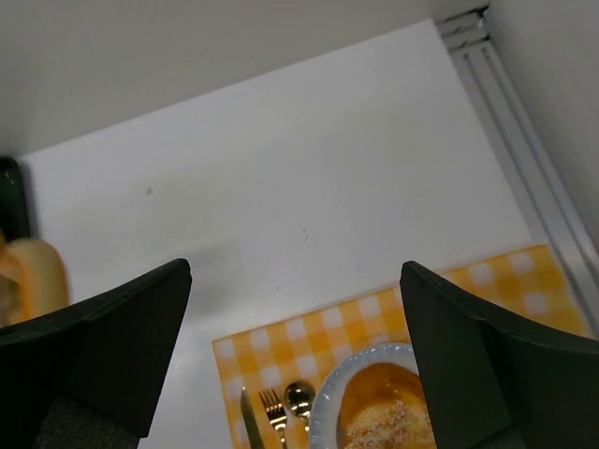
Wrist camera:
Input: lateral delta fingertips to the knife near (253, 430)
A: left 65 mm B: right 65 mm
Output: A
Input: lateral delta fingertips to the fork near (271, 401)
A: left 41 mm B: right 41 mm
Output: A
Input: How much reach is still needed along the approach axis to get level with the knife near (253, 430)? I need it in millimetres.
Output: 15 mm
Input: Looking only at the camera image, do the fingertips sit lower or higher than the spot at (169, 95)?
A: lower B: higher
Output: A
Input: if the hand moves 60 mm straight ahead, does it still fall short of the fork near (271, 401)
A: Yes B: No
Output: B
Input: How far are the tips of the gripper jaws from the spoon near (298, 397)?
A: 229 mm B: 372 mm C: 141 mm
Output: B
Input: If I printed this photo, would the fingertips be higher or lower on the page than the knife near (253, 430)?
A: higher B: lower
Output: A
